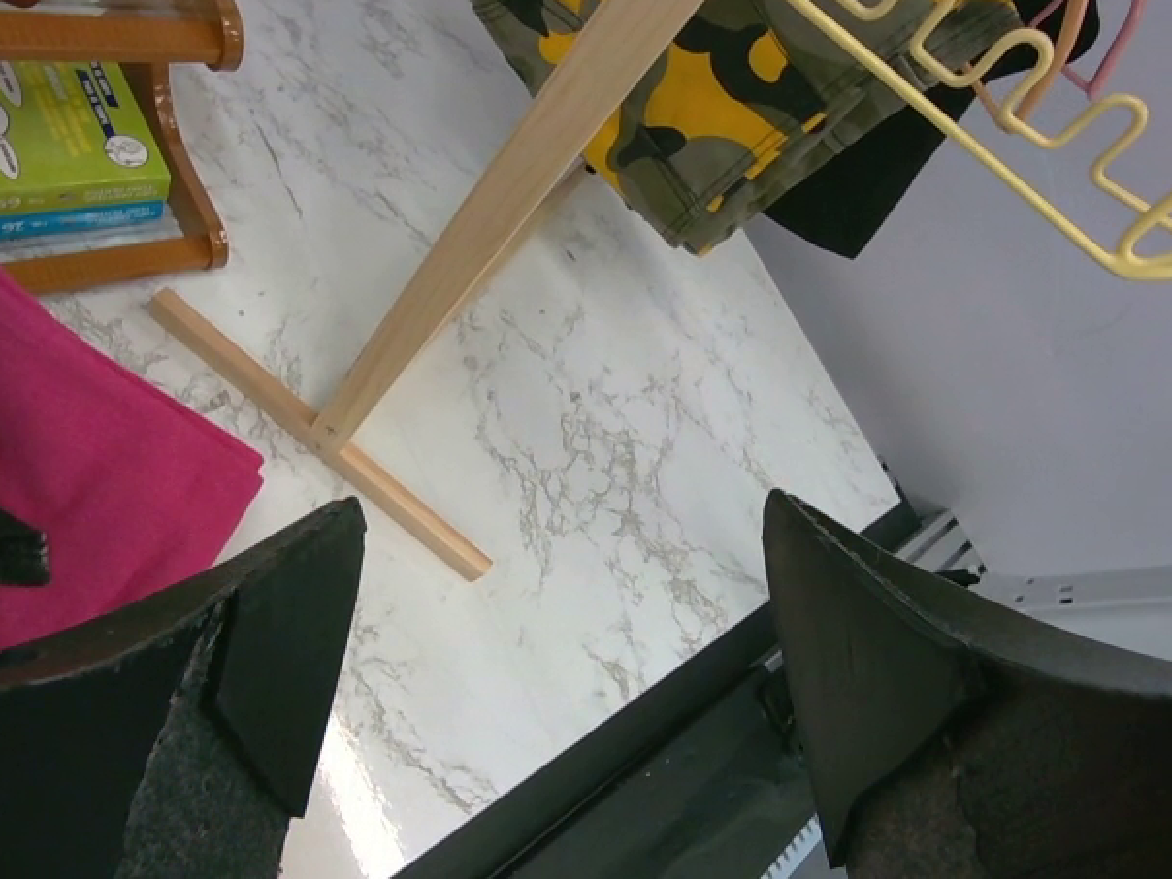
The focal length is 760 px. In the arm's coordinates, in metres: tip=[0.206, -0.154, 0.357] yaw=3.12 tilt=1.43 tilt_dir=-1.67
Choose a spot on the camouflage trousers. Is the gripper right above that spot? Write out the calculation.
Camouflage trousers: pixel (753, 97)
Spot straight below the gripper: (236, 733)
Gap right in the image ≈ 0.179 m
Gap up in the image ≈ 0.340 m
Image right, in the arm's axes = (cos(yaw), sin(yaw)) = (cos(3.12), sin(3.12)) = (-1.000, 0.022)
Image up, in the arm's axes = (-sin(yaw), cos(yaw)) = (-0.022, -1.000)
Move = gap right · image right + gap up · image up = 0.179 · (-1.000, 0.022) + 0.340 · (-0.022, -1.000) = (-0.186, -0.336) m
New position = tip + move = (0.206, -0.154) + (-0.186, -0.336) = (0.020, -0.490) m
Length of the move = √((-0.186)² + (-0.336)²) = 0.384 m
Lined up (within 0.02 m)? 0.384 ≥ 0.02, so no
